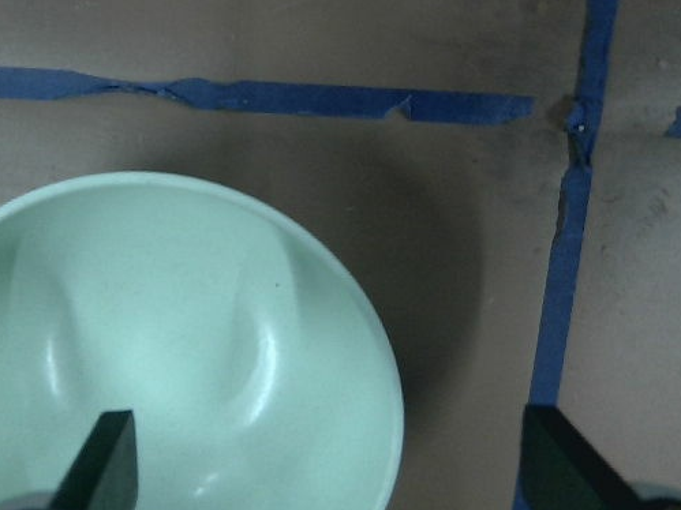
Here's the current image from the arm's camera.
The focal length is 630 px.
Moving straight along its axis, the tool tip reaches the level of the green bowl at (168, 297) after 5.4 cm.
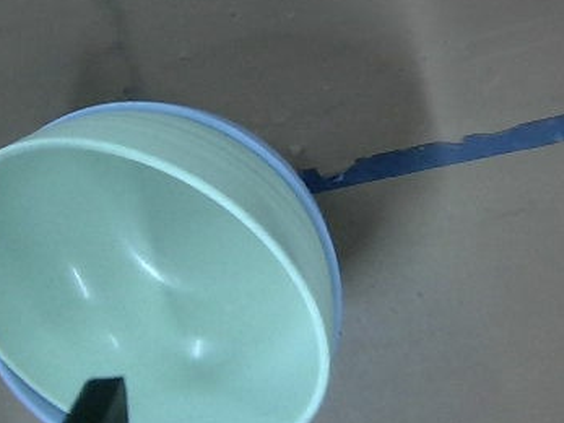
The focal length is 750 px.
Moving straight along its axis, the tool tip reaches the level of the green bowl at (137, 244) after 13.7 cm.
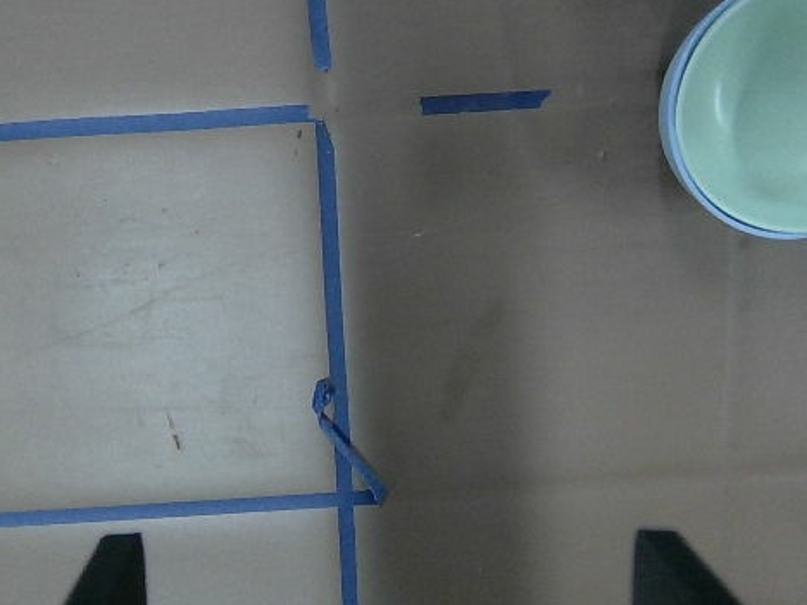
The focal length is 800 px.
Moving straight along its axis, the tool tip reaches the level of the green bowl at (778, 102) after 29.3 cm.
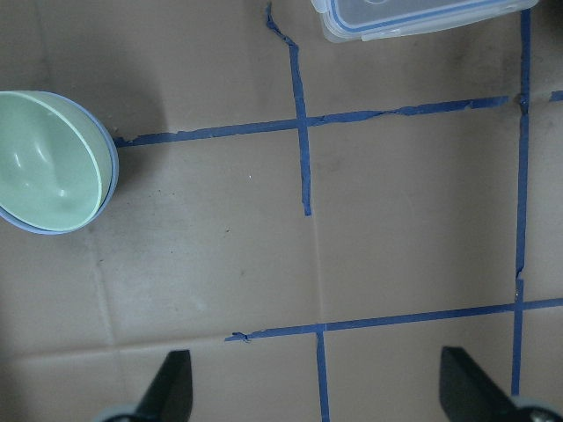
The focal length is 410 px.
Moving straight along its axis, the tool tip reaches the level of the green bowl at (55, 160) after 26.9 cm.
